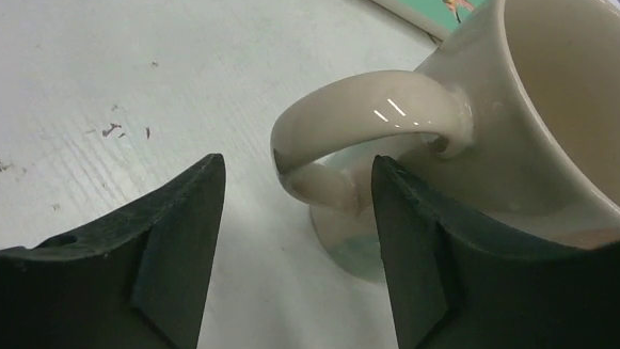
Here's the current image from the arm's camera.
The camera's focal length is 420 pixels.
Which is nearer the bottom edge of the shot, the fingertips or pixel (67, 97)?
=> The fingertips.
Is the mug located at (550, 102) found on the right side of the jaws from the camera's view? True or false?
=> True.
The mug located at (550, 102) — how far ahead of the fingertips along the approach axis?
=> 1.3 inches.
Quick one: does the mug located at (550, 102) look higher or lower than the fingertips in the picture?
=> Higher.
